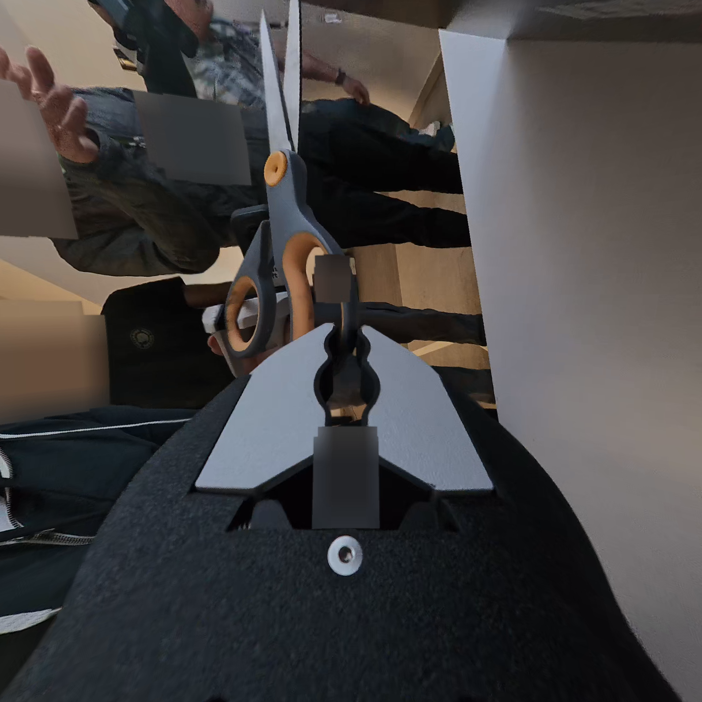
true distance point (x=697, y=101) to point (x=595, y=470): 24 cm
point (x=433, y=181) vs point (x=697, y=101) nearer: point (x=697, y=101)
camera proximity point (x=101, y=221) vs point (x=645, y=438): point (x=645, y=438)
